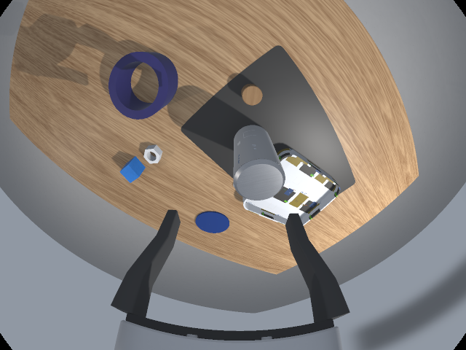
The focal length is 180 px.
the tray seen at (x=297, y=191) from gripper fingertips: 11.1 in
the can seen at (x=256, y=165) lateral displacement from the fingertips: Right: 1.0 in
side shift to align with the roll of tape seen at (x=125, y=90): Left: 7.2 in
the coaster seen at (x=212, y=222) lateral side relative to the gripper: Left
